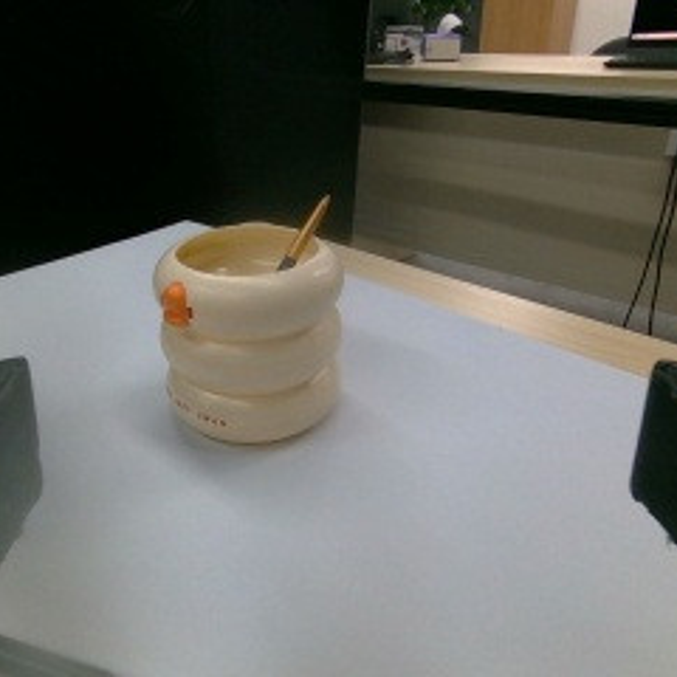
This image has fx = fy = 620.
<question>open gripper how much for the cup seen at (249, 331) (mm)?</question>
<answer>95 millimetres</answer>
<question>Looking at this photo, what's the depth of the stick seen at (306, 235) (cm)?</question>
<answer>34.3 centimetres</answer>
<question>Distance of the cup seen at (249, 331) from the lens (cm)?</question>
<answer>30.0 centimetres</answer>
